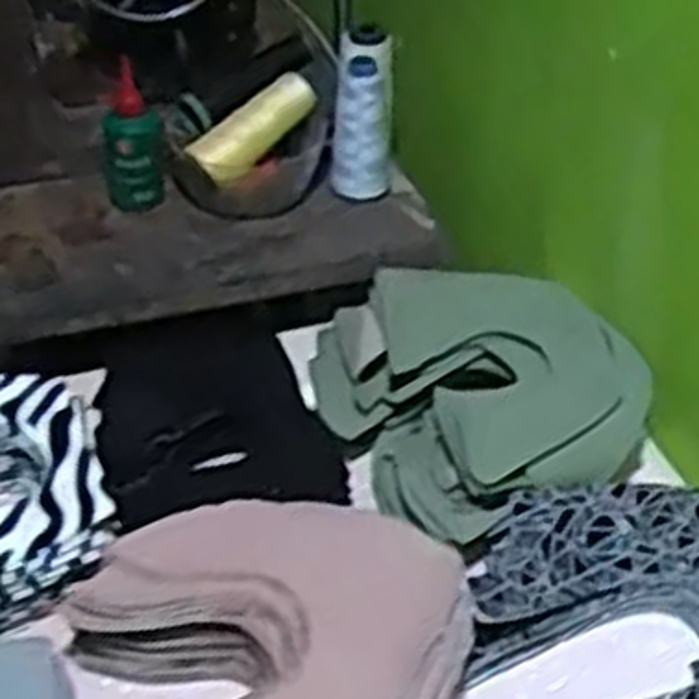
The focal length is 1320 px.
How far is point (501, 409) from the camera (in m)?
0.759
